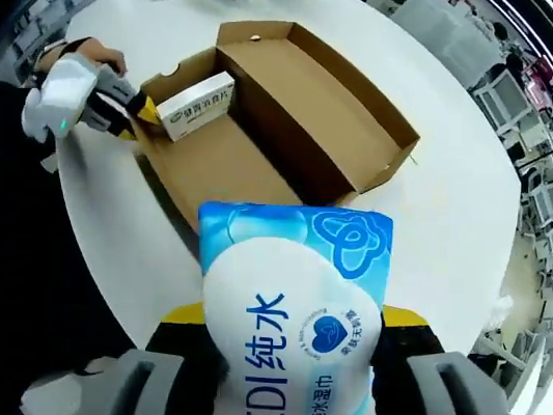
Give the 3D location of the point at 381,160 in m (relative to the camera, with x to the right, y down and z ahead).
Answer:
(0.140, -0.064, 0.265)

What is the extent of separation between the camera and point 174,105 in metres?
0.25

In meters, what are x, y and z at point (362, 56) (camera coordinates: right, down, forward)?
(0.214, -0.385, 0.425)

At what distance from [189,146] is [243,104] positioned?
0.10 meters

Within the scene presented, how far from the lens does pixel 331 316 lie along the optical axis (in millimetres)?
74

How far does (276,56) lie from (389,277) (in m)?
0.39

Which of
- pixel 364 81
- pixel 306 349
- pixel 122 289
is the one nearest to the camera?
pixel 306 349

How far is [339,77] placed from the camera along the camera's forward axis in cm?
30.2

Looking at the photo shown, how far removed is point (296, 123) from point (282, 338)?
0.22 metres

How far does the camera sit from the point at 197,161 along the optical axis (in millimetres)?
298

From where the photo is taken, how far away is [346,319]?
73mm

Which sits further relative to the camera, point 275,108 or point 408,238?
point 408,238

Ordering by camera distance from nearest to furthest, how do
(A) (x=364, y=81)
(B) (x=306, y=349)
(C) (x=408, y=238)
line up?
(B) (x=306, y=349)
(A) (x=364, y=81)
(C) (x=408, y=238)

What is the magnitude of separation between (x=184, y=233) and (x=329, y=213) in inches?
9.61

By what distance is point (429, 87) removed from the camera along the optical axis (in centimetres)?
44.7

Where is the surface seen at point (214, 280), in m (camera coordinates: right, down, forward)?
(-0.023, 0.027, 0.076)

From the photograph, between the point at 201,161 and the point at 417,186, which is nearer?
the point at 201,161

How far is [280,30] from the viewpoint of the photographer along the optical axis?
0.29m

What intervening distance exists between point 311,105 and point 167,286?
0.31 m

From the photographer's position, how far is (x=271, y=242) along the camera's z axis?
0.08m

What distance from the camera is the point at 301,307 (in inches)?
2.91

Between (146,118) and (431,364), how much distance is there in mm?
343
